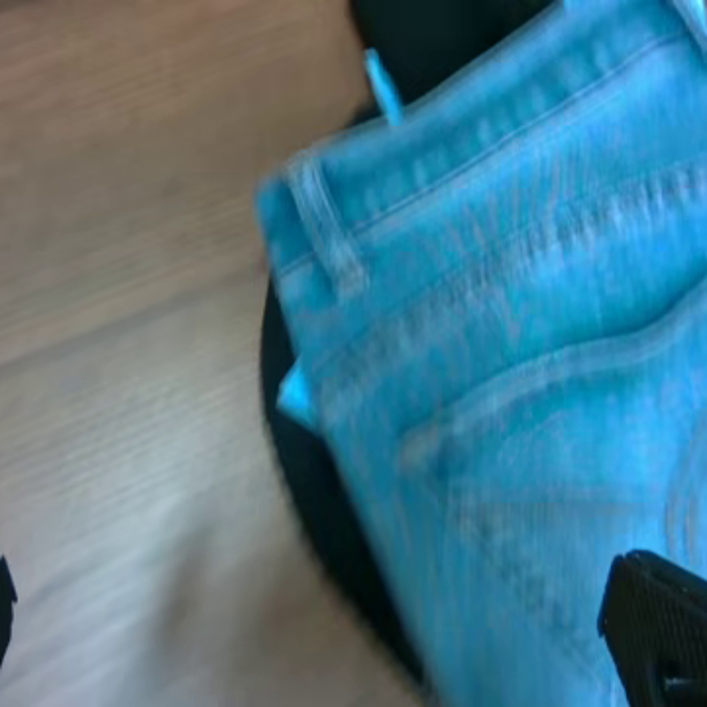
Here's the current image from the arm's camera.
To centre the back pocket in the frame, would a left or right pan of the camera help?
right

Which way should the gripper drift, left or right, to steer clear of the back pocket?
left

